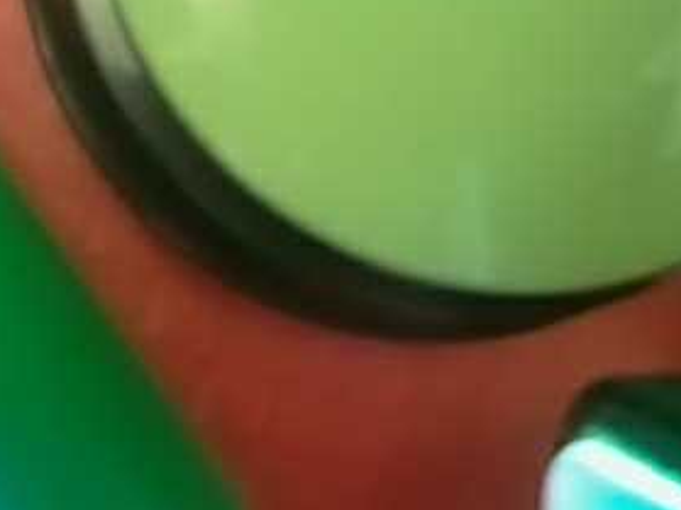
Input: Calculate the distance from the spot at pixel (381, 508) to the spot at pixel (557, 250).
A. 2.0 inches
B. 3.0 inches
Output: A.
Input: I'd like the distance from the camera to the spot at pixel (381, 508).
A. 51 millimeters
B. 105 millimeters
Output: B.
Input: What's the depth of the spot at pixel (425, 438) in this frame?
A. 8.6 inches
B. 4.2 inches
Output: B.
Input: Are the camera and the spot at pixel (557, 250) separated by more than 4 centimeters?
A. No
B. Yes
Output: B.
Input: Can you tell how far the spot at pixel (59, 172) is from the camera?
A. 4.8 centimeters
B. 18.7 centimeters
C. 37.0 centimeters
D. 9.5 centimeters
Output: D.
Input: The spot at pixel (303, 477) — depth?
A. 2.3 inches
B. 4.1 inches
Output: B.
